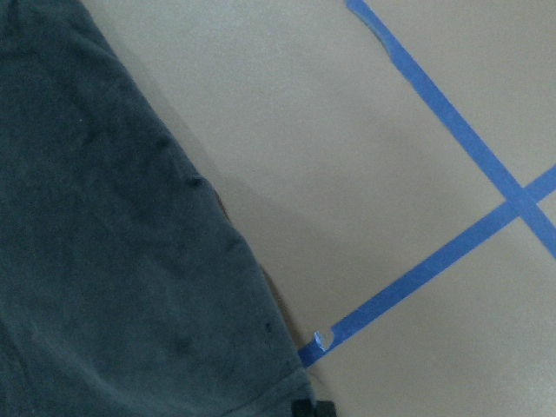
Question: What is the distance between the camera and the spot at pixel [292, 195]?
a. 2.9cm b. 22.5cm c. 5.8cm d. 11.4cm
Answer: b.

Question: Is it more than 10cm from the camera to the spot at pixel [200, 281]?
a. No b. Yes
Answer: b.

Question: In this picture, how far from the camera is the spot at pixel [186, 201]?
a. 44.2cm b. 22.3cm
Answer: b.

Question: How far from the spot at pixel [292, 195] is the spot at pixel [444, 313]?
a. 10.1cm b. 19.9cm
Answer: a.

